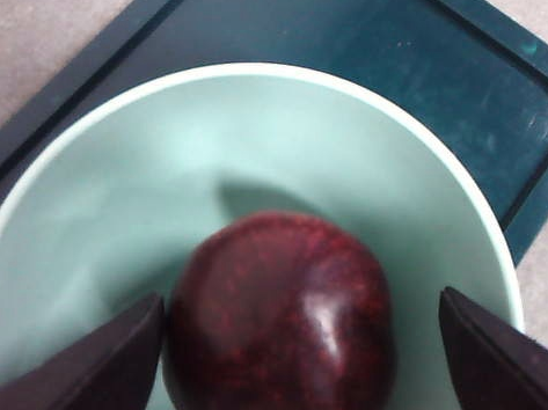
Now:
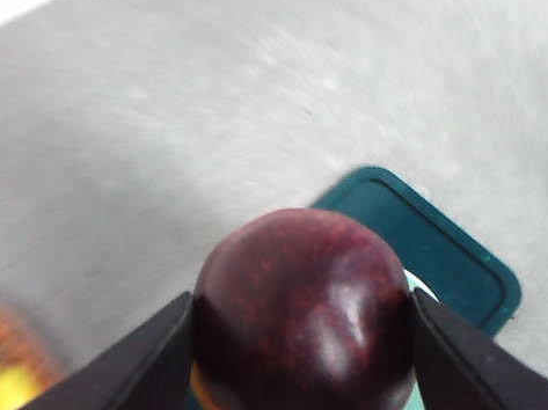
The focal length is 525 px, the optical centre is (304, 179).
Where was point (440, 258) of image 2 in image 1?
[437, 61]
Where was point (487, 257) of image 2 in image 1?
[530, 46]
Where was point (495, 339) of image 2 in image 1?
out of view
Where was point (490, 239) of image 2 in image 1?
[529, 11]
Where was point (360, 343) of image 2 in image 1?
moved
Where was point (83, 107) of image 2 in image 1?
out of view
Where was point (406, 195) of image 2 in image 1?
out of view
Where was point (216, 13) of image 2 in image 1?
out of view
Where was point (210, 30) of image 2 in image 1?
out of view
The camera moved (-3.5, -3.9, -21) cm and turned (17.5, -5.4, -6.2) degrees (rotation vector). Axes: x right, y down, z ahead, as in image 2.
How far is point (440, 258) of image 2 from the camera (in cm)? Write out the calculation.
Same point in image 1: (437, 61)
Lens distortion: small
Without the rotation = (437, 61) rotated by (-17.5, 5.4, 6.2) degrees = (492, 240)
Disparity in x = 492 - 440 = 52 px
Pixels from centre = 492 - 304 = 188 px
Depth = (focal length × move right - pixels from centre × move ahead) / disparity = (525 × (-3.5) - 188 × (-21)) / 52 = (-1837.5 - (-3948)) / 52 = 2110.5 / 52 = 40.6 cm
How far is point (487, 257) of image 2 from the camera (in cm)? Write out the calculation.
Same point in image 1: (530, 46)
Lens distortion: small
Without the rotation = (530, 46) rotated by (-17.5, 5.4, 6.2) degrees = (590, 235)
Disparity in x = 590 - 487 = 103 px
Pixels from centre = 590 - 304 = 286 px
Depth = (focal length × move right - pixels from centre × move ahead) / disparity = (525 × (-3.5) - 286 × (-21)) / 103 = (-1837.5 - (-6006)) / 103 = 4168.5 / 103 = 40.5 cm
